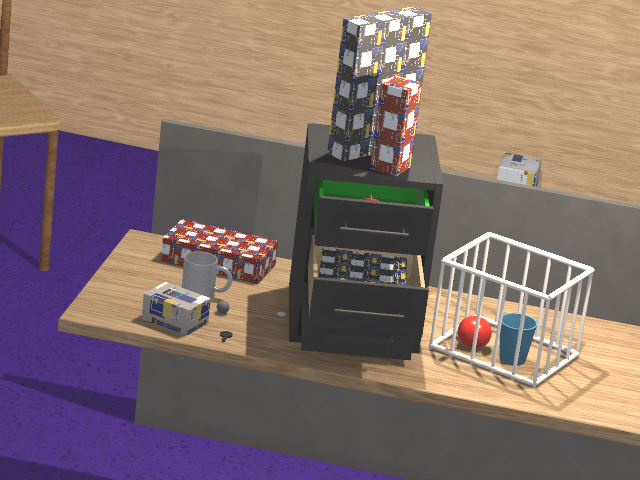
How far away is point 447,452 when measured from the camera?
5.574 metres

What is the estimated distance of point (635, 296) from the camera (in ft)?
17.439

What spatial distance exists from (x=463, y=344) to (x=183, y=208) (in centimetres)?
94.3

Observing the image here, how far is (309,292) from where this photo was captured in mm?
4663

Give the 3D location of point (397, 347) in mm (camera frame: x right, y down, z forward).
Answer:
(162, 225, 4731)

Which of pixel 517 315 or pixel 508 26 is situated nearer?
pixel 517 315

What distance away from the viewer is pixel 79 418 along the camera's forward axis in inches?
225.37

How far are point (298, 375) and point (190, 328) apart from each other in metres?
0.256

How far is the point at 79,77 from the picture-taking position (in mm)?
7439

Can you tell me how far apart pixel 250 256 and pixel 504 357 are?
2.057 ft

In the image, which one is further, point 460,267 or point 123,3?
point 123,3

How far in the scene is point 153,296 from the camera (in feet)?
15.711

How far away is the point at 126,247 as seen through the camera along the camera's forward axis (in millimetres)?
5152

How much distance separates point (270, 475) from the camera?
219.14 inches

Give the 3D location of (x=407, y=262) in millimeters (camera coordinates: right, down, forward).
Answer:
(186, 48, 4803)

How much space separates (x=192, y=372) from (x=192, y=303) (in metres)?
0.887

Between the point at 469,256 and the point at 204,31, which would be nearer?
the point at 469,256
